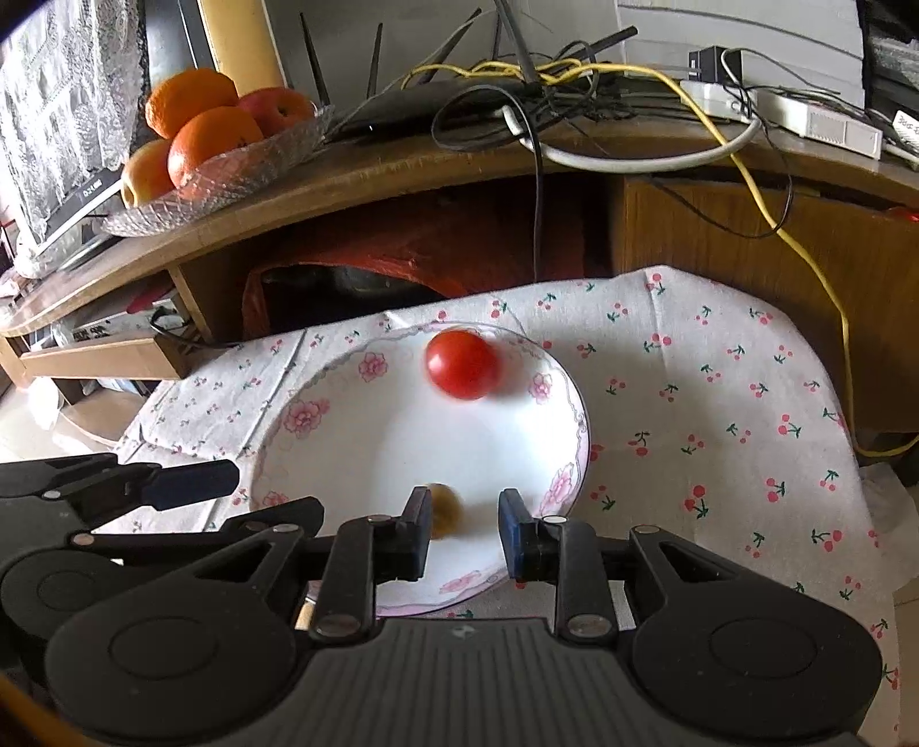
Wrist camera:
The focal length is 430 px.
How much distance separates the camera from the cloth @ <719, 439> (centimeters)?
20.1
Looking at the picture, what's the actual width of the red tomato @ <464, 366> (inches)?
1.7
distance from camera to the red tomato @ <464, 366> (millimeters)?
230
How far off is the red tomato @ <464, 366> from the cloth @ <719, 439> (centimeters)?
14.6
